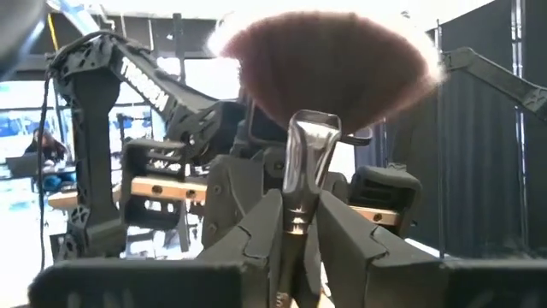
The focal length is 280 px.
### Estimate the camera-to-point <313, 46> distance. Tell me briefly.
3.6 inches, roughly.

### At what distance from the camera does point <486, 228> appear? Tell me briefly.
Maybe 70.1 inches.

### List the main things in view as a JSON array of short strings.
["makeup brush", "gripper fingers", "robot arms", "dark curtain", "person in the background"]

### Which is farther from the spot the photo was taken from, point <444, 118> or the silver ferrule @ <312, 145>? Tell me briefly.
Point <444, 118>, I'd say.

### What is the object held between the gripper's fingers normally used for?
Applying or dusting off makeup powder

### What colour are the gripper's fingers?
Black or dark grey

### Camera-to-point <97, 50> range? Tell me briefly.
That's 13.8 inches.

